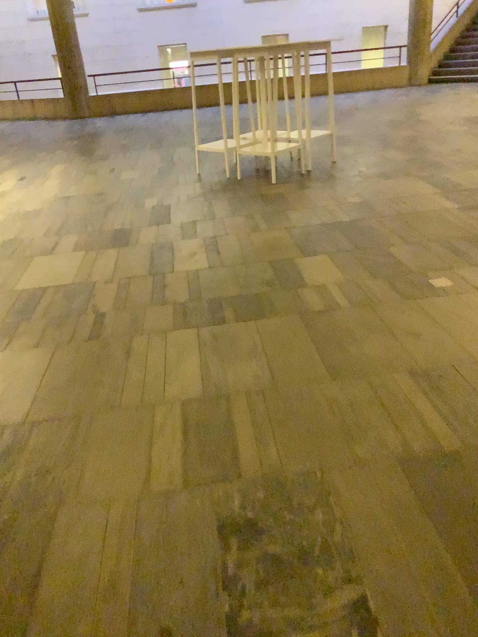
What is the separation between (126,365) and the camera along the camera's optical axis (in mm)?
2283

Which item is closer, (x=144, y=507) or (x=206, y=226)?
(x=144, y=507)

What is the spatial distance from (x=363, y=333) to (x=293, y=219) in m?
1.84

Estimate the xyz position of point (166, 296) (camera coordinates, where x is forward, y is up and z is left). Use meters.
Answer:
(2.91, 0.09, 0.39)

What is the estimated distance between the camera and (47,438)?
1.87 metres

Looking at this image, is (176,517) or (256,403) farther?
(256,403)

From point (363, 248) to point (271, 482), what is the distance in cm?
206

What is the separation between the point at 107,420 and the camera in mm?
1935

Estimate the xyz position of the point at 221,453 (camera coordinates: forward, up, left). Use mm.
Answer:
(1726, -463, 53)

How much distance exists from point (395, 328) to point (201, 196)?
288 centimetres

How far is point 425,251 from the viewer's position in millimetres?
3189

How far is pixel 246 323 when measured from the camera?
2.54 metres

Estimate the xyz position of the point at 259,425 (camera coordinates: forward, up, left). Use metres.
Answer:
(1.84, -0.40, -0.07)

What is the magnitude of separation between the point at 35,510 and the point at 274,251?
2.24m

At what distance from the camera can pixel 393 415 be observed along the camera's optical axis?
1.82 metres

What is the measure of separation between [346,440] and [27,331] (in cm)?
174

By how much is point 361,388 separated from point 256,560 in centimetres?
83

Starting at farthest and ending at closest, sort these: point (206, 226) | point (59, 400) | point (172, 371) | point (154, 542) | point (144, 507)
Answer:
point (206, 226)
point (172, 371)
point (59, 400)
point (144, 507)
point (154, 542)

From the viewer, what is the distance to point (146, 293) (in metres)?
2.96

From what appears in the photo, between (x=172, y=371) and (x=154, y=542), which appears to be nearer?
(x=154, y=542)

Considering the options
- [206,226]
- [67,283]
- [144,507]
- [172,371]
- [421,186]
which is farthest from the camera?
[421,186]

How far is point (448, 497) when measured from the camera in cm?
148

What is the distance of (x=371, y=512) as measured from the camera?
1.46 metres
